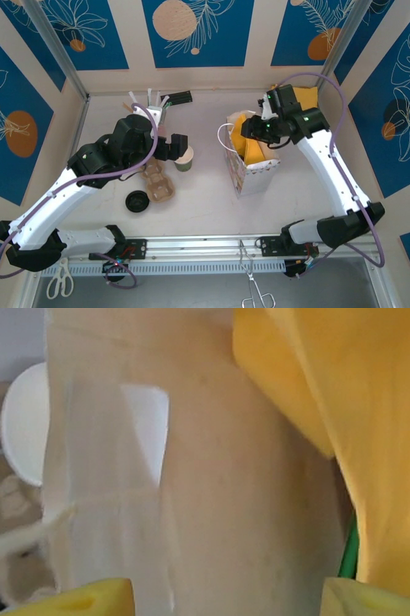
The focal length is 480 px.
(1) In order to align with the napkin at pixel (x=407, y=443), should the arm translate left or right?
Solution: right
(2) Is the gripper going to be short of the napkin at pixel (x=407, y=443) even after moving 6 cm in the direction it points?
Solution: yes
